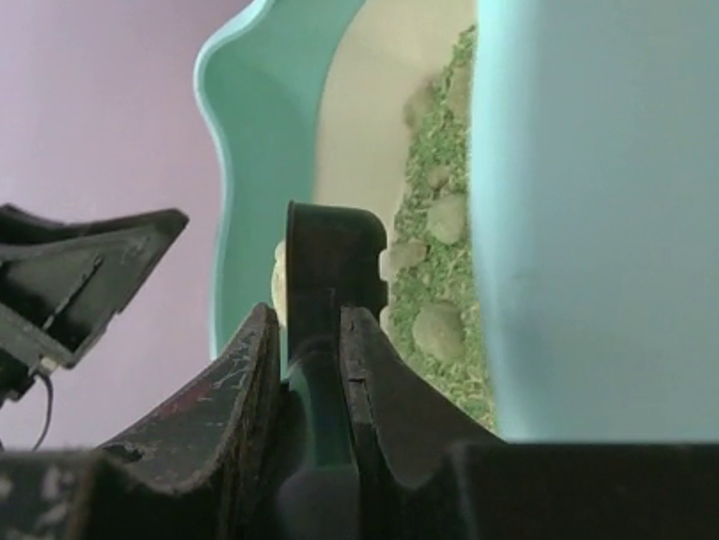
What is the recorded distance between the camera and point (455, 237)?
1.390 feet

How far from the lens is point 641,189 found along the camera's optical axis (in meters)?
0.16

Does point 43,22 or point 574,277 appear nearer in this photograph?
point 574,277

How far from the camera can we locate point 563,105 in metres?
0.16

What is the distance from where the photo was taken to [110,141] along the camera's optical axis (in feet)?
2.57

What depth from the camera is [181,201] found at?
818 mm

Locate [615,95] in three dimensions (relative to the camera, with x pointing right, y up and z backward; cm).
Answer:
(5.9, 4.1, -16.1)

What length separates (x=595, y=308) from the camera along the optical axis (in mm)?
153

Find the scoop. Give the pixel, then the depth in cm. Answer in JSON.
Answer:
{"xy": [334, 256], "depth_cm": 18.2}

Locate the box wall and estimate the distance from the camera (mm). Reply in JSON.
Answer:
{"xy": [604, 111], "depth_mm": 160}

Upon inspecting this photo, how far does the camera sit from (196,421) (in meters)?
0.09

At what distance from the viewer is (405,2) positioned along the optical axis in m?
0.39

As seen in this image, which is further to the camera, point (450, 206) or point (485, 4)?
point (450, 206)

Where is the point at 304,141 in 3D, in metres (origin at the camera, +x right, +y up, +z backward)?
(-0.036, 0.084, -0.449)

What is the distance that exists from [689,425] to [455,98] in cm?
30.7

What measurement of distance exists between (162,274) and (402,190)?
1.407 feet

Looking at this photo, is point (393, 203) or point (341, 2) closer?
point (341, 2)

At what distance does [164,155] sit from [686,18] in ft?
2.35

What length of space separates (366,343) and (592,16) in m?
0.10
